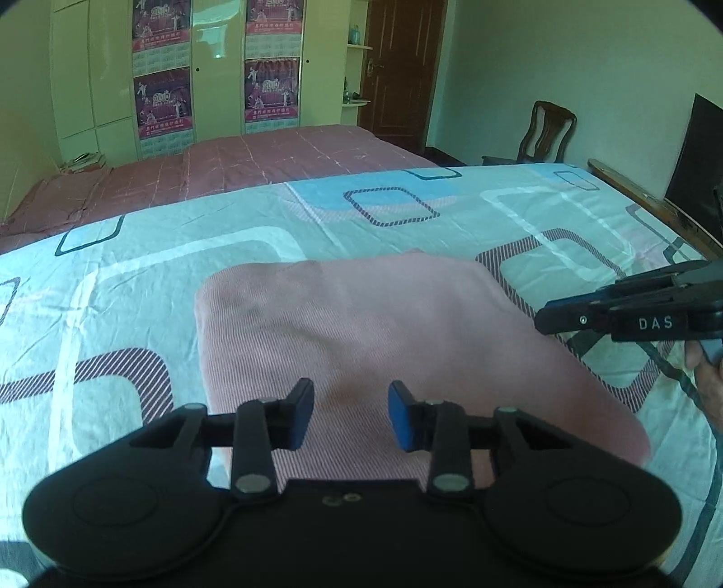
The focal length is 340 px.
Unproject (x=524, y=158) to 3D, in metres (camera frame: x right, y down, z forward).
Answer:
(1.339, -1.167, 2.207)

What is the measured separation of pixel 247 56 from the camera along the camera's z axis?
1704mm

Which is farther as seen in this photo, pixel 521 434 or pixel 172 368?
pixel 172 368

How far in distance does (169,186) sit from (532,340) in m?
1.40

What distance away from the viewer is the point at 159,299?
276 mm

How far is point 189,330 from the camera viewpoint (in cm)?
25.2

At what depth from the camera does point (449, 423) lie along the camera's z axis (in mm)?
87

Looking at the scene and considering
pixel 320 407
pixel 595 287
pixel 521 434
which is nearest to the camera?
pixel 521 434

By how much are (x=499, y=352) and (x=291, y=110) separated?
2.44m

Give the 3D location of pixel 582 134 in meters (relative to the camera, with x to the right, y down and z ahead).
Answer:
(1.644, -1.242, 1.763)

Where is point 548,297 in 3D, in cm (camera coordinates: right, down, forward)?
(21.7, -1.0, 33.0)

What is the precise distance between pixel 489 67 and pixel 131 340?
3311 mm

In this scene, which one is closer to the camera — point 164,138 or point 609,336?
point 609,336

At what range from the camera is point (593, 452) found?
0.06m

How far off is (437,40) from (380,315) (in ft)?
11.80

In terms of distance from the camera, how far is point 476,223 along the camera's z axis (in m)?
0.43

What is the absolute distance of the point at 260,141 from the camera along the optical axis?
1.49 m

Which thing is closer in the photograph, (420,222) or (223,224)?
(223,224)

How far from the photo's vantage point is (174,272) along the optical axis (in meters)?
0.31

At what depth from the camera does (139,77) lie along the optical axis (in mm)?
1447

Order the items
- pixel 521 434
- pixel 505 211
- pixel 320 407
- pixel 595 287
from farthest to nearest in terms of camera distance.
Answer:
pixel 505 211 > pixel 595 287 > pixel 320 407 > pixel 521 434

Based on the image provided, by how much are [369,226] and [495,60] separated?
3020 millimetres

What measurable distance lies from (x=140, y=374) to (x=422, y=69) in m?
3.56
